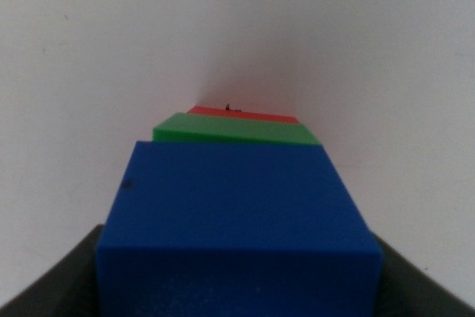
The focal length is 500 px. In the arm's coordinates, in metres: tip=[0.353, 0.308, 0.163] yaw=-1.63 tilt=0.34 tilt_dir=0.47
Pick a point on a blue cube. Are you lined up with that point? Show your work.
Blue cube: pixel (234, 206)
Going straight down, the gripper lands at: (229, 262)
Error right in the picture ≈ 0.001 m
Error up in the picture ≈ 0.013 m
Picture right, in the arm's axes = (cos(yaw), sin(yaw)) = (cos(-1.63), sin(-1.63)) = (-0.059, -0.998)
Picture up, in the arm's axes = (-sin(yaw), cos(yaw)) = (0.998, -0.059)
Move = error right × picture right + error up × picture up = 0.001 × (-0.059, -0.998) + 0.013 × (0.998, -0.059) = (0.013, -0.002) m
Goal = tip + move = (0.353, 0.308) + (0.013, -0.002) = (0.366, 0.306) m
Length of the move = √(0.013² + (-0.002)²) = 0.013 m
Lined up (within 0.02 m)? 0.013 < 0.02, so yes
